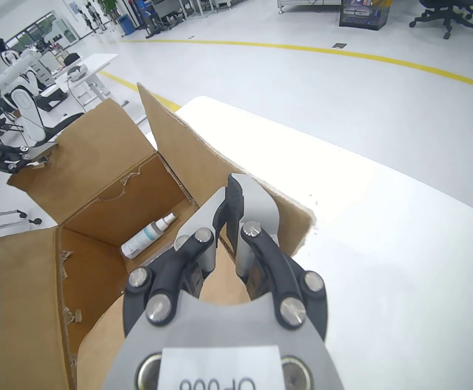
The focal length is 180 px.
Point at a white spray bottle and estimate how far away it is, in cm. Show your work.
Location: (147, 236)
Endpoints: (123, 255), (174, 215)
Apparent span = sqrt((174 - 123)**2 + (255 - 215)**2) = 65 px
Real span ~ 13.7 cm
Depth = focal length * real span / apparent span = 180 * 13.7 / 65 = 37.9 cm
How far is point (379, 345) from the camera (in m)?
0.219
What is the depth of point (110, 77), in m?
3.356
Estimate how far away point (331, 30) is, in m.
2.008
